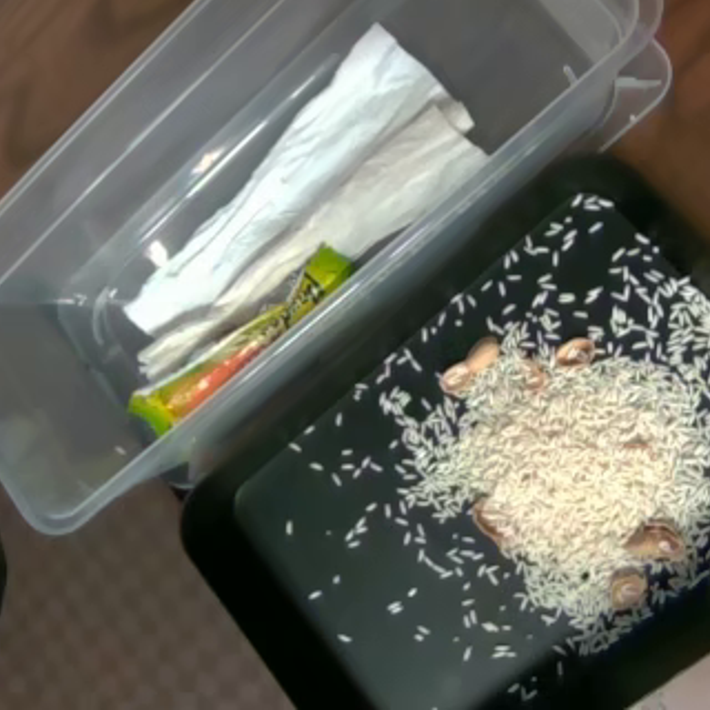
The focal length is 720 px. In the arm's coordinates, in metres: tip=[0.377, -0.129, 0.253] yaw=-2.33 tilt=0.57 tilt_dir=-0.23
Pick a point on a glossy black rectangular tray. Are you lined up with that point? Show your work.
Glossy black rectangular tray: at (358, 655)
Spot straight below the gripper: (519, 412)
Gap right in the picture ≈ -0.080 m
Gap up in the picture ≈ -0.124 m
Picture right, in the arm's axes = (cos(yaw), sin(yaw)) = (cos(-2.33), sin(-2.33)) = (-0.688, -0.725)
Picture up, in the arm's axes = (-sin(yaw), cos(yaw)) = (0.725, -0.688)
Move = gap right × picture right + gap up × picture up = -0.080 × (-0.688, -0.725) + (-0.124) × (0.725, -0.688) = (-0.035, 0.143) m
Target = tip + move = (0.377, -0.129) + (-0.035, 0.143) = (0.342, 0.014) m
Distance to move = √((-0.035)² + 0.143²) = 0.147 m
Lined up (within 0.02 m)? 0.147 ≥ 0.02, so no
